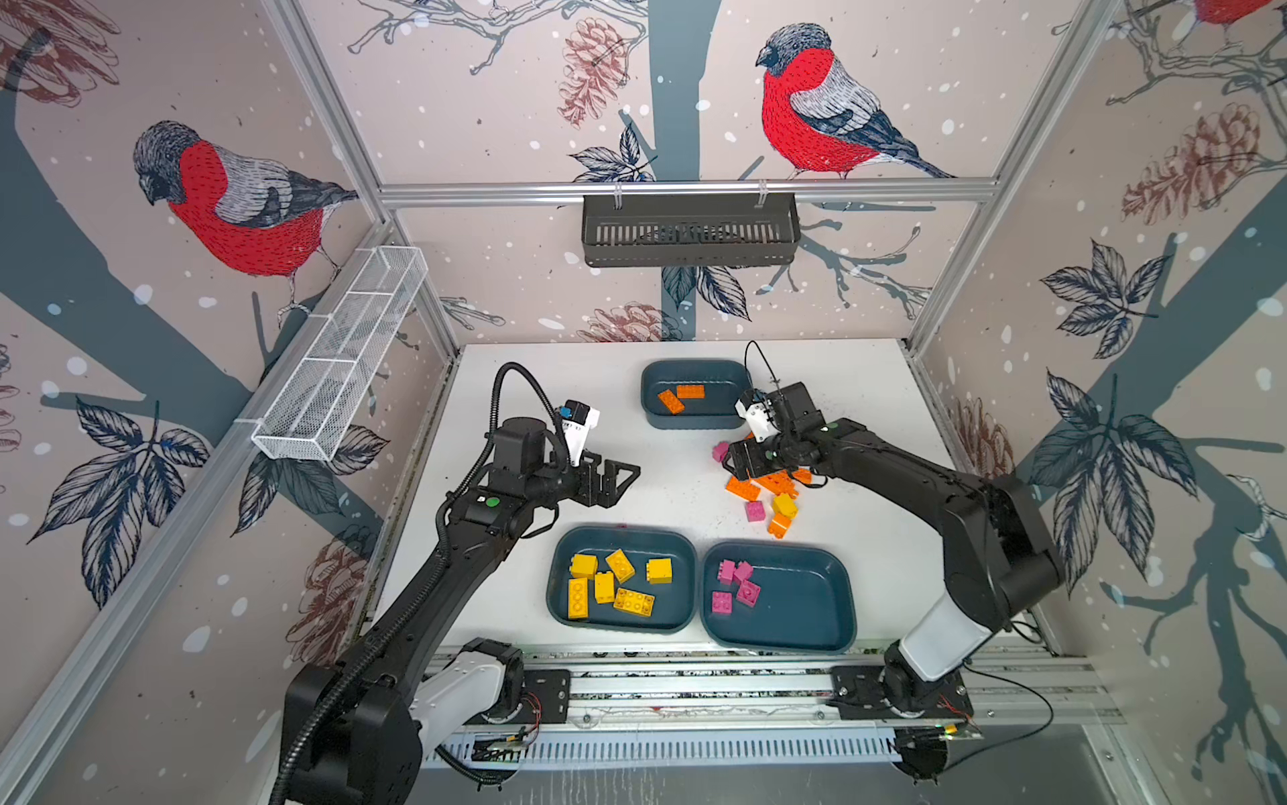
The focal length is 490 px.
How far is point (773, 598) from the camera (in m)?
0.833
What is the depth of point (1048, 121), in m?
0.852
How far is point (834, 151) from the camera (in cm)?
93.6
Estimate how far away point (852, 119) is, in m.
0.897
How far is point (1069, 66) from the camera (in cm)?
79.2
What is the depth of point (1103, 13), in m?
0.738
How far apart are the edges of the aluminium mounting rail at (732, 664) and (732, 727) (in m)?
0.083
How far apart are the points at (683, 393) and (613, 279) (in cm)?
31.9
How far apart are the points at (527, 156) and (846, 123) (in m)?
0.601
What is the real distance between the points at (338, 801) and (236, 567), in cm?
42.1
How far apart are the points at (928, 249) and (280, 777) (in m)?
1.288
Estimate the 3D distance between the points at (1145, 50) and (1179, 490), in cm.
60.1
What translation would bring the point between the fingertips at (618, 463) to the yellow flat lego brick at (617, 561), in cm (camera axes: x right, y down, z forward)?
-0.8, 18.8, 7.8
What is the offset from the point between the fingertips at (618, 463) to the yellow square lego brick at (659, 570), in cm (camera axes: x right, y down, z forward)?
6.7, 19.5, 5.4
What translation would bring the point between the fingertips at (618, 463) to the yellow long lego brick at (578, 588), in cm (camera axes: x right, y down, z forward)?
-7.5, 22.6, 5.4
